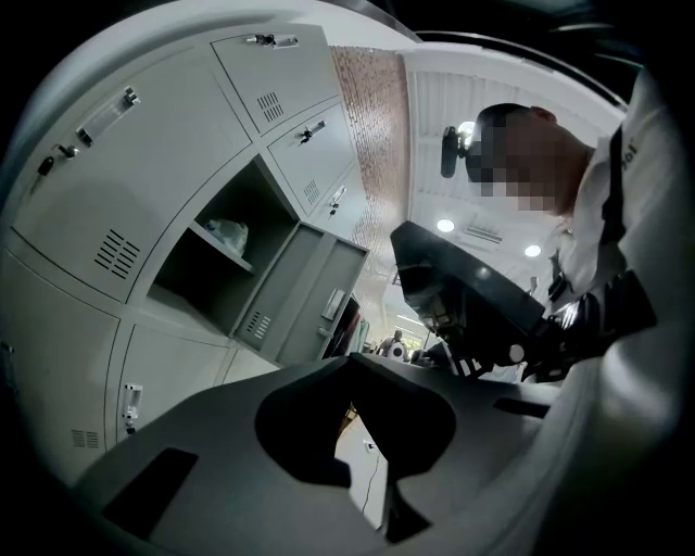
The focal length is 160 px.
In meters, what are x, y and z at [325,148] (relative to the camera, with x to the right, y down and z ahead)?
(-0.085, -0.460, 0.497)

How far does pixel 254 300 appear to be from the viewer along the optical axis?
444 millimetres

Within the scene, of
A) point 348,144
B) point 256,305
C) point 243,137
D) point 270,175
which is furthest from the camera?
point 348,144

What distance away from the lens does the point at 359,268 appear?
0.498m

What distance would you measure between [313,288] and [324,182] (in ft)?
1.309

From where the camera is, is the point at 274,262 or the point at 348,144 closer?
the point at 274,262

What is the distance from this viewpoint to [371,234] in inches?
95.49

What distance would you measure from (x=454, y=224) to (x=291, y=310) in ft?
17.349

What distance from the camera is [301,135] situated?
392 millimetres

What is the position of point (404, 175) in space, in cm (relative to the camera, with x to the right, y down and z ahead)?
(122.2, -222.2, 317.5)

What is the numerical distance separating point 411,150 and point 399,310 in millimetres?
4306

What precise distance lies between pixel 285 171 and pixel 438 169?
4339 mm

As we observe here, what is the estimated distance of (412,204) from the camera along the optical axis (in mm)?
4428

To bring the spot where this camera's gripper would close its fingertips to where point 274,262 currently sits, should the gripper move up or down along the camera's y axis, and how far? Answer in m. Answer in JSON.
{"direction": "up", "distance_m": 0.096}

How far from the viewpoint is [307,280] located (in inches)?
18.32

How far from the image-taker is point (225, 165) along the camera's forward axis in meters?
0.257

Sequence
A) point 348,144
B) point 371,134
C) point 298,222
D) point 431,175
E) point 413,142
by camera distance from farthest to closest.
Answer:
point 431,175 > point 413,142 > point 371,134 > point 348,144 > point 298,222

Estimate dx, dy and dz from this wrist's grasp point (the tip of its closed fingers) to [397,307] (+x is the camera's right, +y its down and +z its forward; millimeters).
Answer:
(1493, 924, 4738)

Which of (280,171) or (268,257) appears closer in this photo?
(280,171)

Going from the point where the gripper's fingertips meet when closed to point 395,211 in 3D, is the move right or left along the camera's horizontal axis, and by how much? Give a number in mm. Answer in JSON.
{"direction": "right", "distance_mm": 1000}

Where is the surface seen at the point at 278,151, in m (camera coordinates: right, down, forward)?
(-0.188, -0.333, 0.355)

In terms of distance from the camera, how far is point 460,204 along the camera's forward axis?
3695 mm

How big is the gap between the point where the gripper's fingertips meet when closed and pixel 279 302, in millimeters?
397

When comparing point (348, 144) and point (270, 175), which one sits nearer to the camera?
point (270, 175)

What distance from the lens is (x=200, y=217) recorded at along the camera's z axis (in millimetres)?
477

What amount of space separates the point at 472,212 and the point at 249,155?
5136 millimetres

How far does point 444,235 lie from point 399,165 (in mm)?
2798
